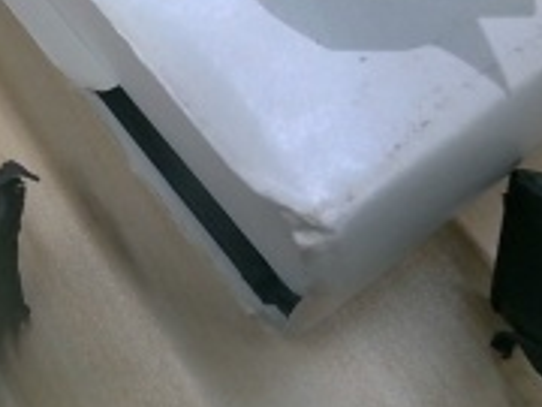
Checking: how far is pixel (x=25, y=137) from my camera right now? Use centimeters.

Roughly 11.4 cm from the viewpoint.

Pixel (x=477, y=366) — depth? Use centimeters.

It's roughly 10.3 cm from the lens.

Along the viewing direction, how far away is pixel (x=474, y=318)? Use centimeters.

About 10.6 cm.

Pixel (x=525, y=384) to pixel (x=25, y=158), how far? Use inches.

Just about 3.5 in.

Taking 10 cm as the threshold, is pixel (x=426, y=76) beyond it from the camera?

no

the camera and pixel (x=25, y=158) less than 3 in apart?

no

